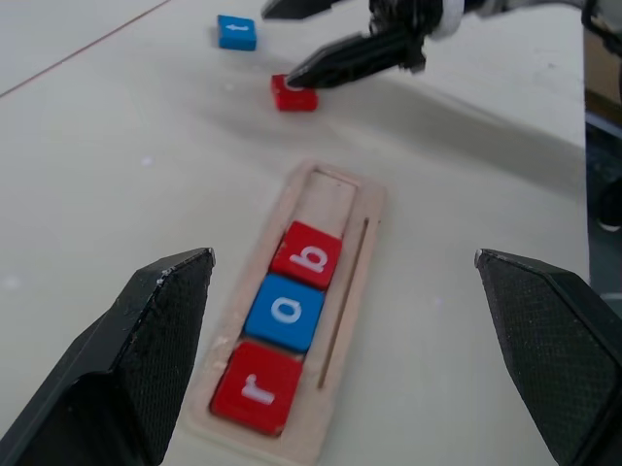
can see the blue block ... true
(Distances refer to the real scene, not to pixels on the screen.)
the spot at (253, 54) to the spot at (559, 118) dist ... 11 in
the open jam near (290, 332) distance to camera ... not in frame
